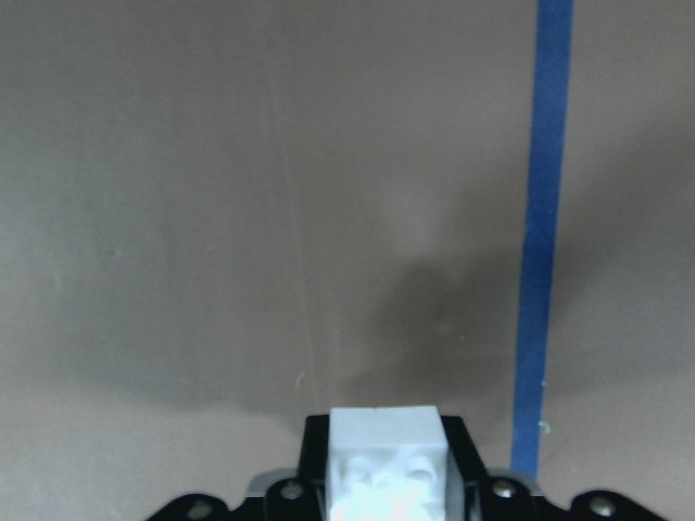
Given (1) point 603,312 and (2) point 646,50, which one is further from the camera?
(1) point 603,312

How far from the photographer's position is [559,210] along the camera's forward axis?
0.514 ft

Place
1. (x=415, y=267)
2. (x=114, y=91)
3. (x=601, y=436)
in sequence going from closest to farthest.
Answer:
(x=114, y=91), (x=415, y=267), (x=601, y=436)

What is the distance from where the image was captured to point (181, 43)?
5.34 inches

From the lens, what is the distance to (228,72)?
13.9 centimetres

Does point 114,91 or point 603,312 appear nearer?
point 114,91

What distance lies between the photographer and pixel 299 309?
0.160 metres

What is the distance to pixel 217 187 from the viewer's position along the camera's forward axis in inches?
5.79

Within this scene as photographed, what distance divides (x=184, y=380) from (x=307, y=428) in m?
0.053

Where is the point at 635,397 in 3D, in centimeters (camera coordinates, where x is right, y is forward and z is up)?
(10.1, 17.8, -4.8)

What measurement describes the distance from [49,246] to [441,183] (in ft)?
0.387

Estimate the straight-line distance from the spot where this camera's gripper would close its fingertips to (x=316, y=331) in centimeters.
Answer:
4.2

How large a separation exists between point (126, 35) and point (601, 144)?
139 millimetres

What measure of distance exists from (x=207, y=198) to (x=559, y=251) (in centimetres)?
11.0

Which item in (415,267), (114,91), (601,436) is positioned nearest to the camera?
(114,91)

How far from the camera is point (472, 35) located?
14.0 cm

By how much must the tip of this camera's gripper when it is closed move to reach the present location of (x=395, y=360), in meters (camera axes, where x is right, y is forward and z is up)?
(0.003, 0.007, 0.025)

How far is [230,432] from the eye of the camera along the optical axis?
170 mm

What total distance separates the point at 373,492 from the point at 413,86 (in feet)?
0.354

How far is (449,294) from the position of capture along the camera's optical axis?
162 mm

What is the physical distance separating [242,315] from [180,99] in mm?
66

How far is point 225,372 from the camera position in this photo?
0.538 feet

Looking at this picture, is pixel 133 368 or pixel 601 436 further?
pixel 601 436

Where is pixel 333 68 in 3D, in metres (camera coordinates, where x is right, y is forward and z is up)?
(-0.005, 0.140, 0.054)

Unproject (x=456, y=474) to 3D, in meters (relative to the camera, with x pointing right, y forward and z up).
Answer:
(0.024, 0.114, -0.048)

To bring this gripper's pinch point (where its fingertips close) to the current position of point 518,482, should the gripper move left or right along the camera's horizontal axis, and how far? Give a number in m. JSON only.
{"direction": "right", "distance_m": 0.024}

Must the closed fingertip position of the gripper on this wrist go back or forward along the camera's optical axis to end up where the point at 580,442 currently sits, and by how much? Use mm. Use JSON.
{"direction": "forward", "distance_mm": 21}
